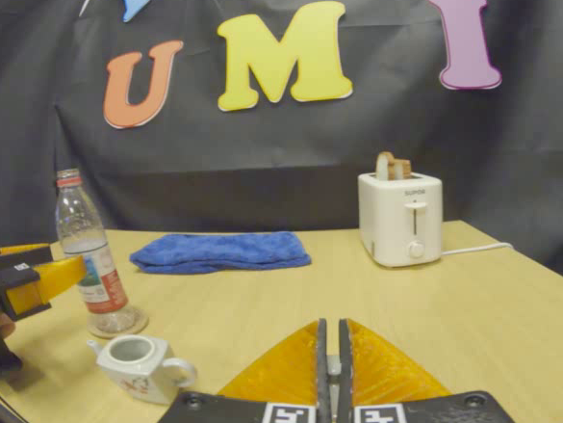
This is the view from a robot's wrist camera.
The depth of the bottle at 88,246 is 0.327m.
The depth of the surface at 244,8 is 0.738m.
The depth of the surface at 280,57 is 0.740m.
